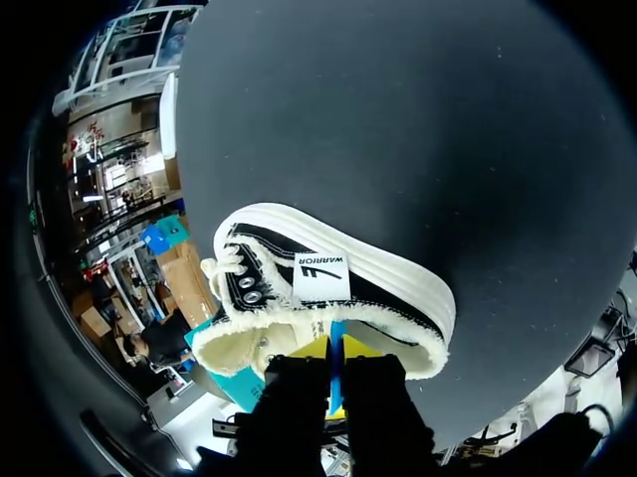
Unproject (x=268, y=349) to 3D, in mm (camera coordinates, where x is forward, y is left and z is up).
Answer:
(158, 54, -81)

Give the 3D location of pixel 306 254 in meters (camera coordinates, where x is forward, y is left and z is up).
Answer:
(0.140, 0.018, -0.001)

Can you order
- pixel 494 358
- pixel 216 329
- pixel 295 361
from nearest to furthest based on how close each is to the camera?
1. pixel 295 361
2. pixel 216 329
3. pixel 494 358

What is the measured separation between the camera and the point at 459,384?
0.156 meters

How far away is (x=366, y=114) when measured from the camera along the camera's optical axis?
0.115 metres

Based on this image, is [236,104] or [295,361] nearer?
[295,361]

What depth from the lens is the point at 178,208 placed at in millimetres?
2034

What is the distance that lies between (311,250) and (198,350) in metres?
0.107

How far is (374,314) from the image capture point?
0.110 metres

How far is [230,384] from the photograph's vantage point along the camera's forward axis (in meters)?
0.360

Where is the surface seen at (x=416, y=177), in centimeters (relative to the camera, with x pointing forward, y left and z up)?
(11.7, -5.3, 4.8)

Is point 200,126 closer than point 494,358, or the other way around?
point 494,358

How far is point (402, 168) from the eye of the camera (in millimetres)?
120

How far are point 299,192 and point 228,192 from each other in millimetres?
136

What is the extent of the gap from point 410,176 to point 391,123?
37 millimetres

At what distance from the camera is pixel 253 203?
0.225 m

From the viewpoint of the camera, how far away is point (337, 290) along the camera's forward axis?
0.395ft

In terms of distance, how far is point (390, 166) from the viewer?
12.3 cm

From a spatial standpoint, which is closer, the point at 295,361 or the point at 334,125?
the point at 295,361

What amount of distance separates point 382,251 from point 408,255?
0.063ft

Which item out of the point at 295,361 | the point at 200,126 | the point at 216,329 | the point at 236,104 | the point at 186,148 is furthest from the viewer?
the point at 186,148

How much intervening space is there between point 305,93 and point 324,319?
16.6 centimetres

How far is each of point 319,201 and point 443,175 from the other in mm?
99
